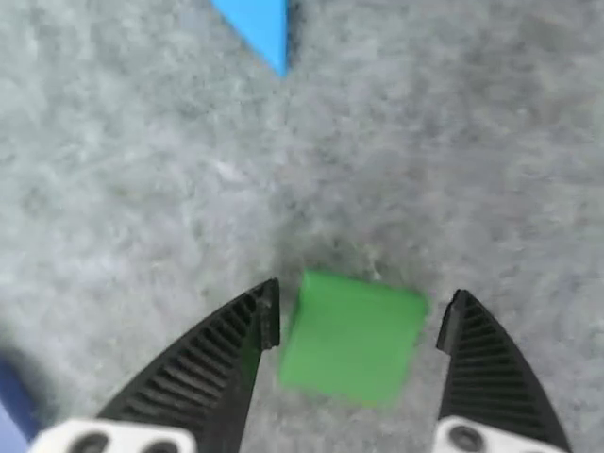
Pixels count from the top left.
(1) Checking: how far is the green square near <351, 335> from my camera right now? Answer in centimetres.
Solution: 11.9cm
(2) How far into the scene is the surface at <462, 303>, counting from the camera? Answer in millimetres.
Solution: 108mm
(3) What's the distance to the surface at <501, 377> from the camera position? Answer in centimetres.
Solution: 8.8cm
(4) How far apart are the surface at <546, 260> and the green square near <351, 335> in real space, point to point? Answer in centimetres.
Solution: 6.0cm
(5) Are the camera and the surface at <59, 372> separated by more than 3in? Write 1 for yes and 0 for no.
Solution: 1
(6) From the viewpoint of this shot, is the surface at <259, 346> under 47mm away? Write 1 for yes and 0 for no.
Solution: 0
